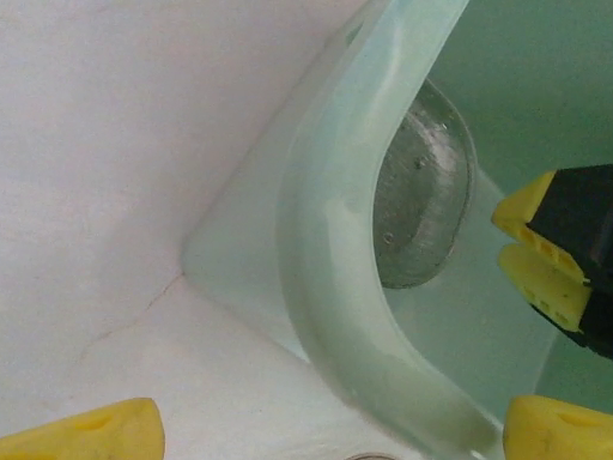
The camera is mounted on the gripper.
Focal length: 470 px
What's the camera's distance to the spot at (x=195, y=109)? (Unit: inches)
10.5 in
Could you estimate how far the spot at (x=2, y=266) is from the camera? (Unit: inches)
8.6 in
Check: the spot at (x=424, y=224) nearer than 20 in to camera? (Y/N)
Y
Where along the depth axis is the spot at (x=535, y=4), counting from the camera? (Unit: inches)
9.8 in
Is it more than 8 in from the camera to the spot at (x=376, y=95)? (Y/N)
N
Report the depth value at the spot at (x=205, y=175). (Unit: inches)
10.5 in
Tell me how far into the scene the spot at (x=277, y=34) sits, measured from the camera. (Unit: inches)
11.7 in
